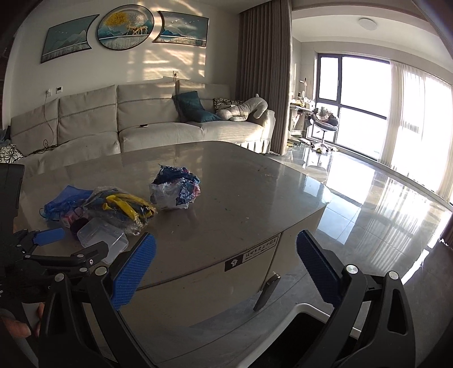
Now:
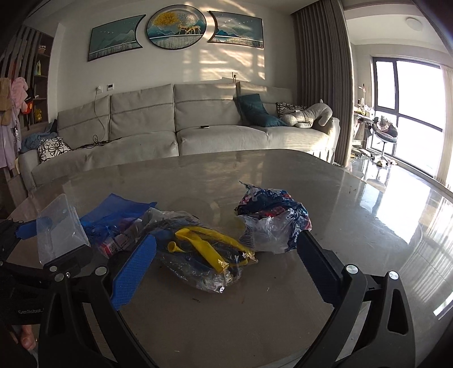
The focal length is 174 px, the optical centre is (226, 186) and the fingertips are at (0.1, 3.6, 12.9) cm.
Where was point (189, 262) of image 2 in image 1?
[115, 215]
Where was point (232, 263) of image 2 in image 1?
[140, 213]
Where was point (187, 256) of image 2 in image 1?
[114, 211]
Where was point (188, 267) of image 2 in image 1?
[115, 219]
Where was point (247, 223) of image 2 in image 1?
[153, 188]
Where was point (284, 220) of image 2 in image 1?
[176, 185]
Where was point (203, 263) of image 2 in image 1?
[123, 214]
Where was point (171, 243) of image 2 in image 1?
[104, 204]
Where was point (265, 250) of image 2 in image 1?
[163, 205]
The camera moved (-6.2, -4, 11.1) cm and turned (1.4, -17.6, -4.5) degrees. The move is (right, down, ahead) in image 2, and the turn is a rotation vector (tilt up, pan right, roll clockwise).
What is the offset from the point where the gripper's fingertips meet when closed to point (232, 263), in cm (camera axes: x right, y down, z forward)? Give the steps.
Same point in image 1: (140, 213)
Lens distortion: small
Without the rotation = (140, 213) rotated by (-1.4, 17.6, 4.5) degrees = (197, 210)
Shift in y = 210 - 263 = -53 px
Pixels from centre = 210 - 186 = 24 px
Depth = (focal length * move down - pixels from centre * move ahead) / shift = (174 * (-4) - 24 * 11.1) / (-53) = (-696 - 266.4) / (-53) = -962.4 / (-53) = 18.2 cm
Right of the camera: about 0.7 cm
Down from the camera: about 8.6 cm
From the fingertips = (right, down, depth) - fingertips = (0.7, 8.6, 18.2) - (0.1, 3.6, 12.9) = (0.6, 5.0, 5.3) cm
Between the fingers? no
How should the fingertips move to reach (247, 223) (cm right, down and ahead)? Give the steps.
Same point in image 1: (153, 188)
Lens distortion: too large to triangulate
Estimated depth: about 20.5 cm
Right of the camera = (x - centre x) * depth / focal length = (247 - 226) * 20.5 / 174 = 2.5 cm
Down from the camera = (y - centre y) * depth / focal length = (223 - 186) * 20.5 / 174 = 4.4 cm
From the fingertips = (right, down, depth) - fingertips = (2.5, 4.4, 20.5) - (0.1, 3.6, 12.9) = (2.4, 0.8, 7.6) cm
Between the fingers? no
